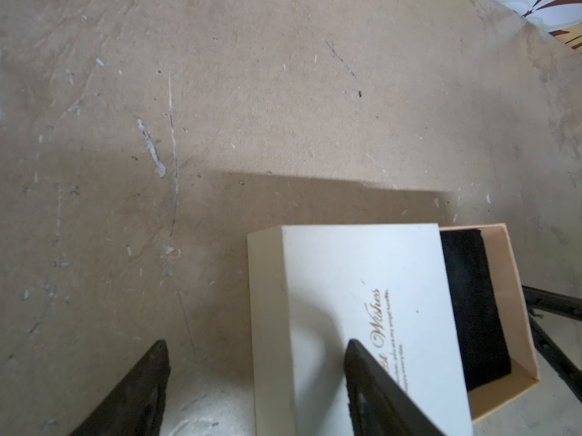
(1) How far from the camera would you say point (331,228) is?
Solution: 4.2 in
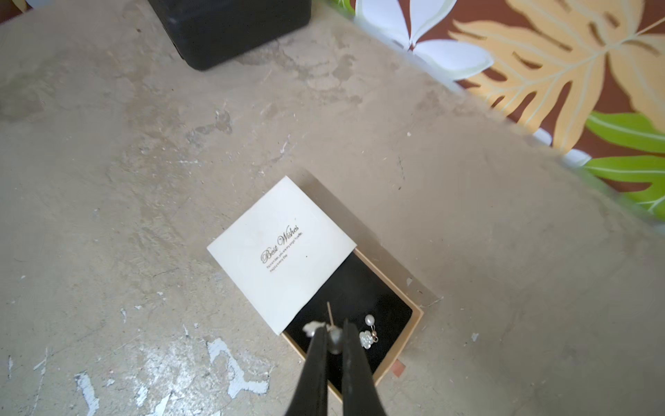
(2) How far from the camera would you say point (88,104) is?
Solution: 11.2 in
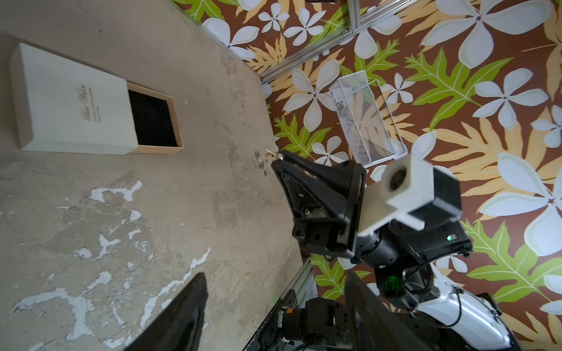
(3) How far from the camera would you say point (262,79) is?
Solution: 33.7 in
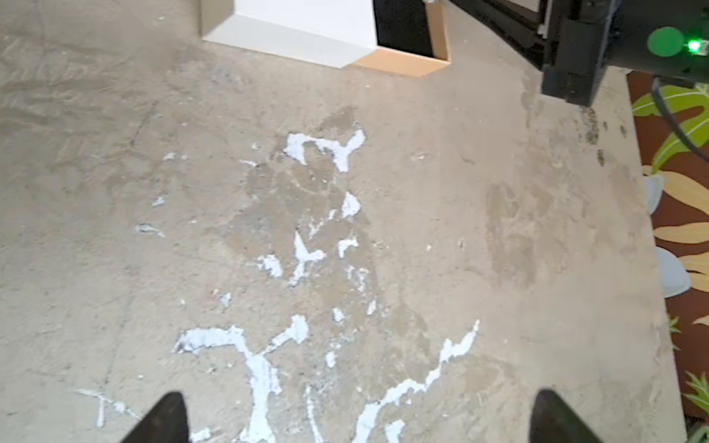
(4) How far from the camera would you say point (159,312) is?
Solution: 8.6 in
